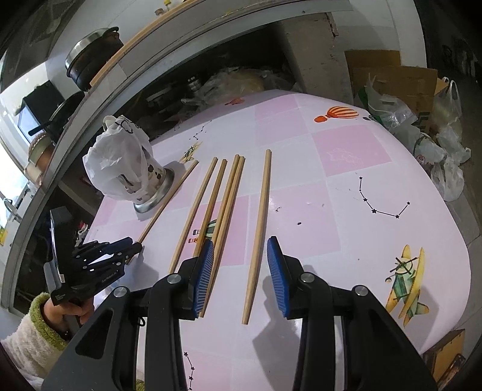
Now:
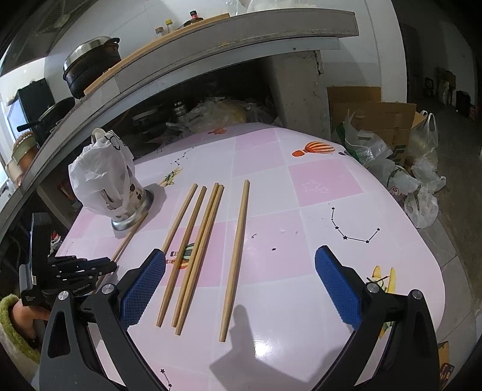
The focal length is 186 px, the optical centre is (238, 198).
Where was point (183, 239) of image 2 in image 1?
[205, 216]
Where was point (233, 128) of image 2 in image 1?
[250, 97]
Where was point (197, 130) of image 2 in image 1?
[213, 103]
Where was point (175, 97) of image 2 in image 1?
[187, 73]
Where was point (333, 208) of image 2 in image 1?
[361, 178]
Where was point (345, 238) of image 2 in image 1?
[374, 211]
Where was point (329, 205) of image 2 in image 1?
[356, 174]
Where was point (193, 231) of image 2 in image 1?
[215, 207]
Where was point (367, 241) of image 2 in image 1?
[397, 216]
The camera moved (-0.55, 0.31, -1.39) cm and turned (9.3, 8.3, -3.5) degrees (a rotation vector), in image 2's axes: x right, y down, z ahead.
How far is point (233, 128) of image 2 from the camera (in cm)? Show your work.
Same point in image 1: (250, 97)
Lens distortion: too large to triangulate
Depth ≈ 50.7 cm
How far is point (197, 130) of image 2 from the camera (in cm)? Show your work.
Same point in image 1: (213, 103)
Lens distortion: too large to triangulate
Depth ≈ 55.4 cm
